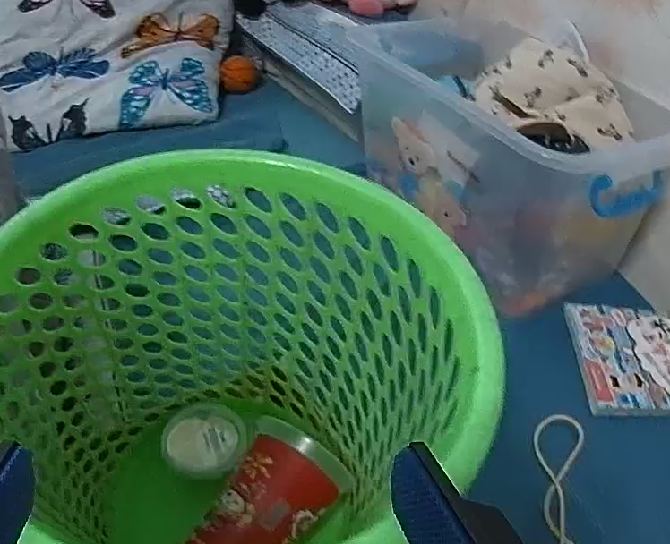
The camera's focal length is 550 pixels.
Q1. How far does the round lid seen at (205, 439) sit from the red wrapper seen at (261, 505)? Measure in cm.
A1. Between the red wrapper seen at (261, 505) and the round lid seen at (205, 439), the distance is 9.3 cm.

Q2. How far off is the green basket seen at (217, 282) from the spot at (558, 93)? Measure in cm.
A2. The spot at (558, 93) and the green basket seen at (217, 282) sit about 48.3 cm from each other.

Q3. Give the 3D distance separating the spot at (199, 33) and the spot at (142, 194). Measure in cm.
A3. Measured point to point, the spot at (199, 33) and the spot at (142, 194) are 95.8 cm apart.

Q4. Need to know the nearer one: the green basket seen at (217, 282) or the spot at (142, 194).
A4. Comparing how far the green basket seen at (217, 282) and the spot at (142, 194) are from the camera, the nearer is the spot at (142, 194).

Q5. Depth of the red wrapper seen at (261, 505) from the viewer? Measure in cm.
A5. The red wrapper seen at (261, 505) is at a depth of 34.8 cm.

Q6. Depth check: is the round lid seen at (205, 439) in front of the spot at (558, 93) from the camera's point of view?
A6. yep

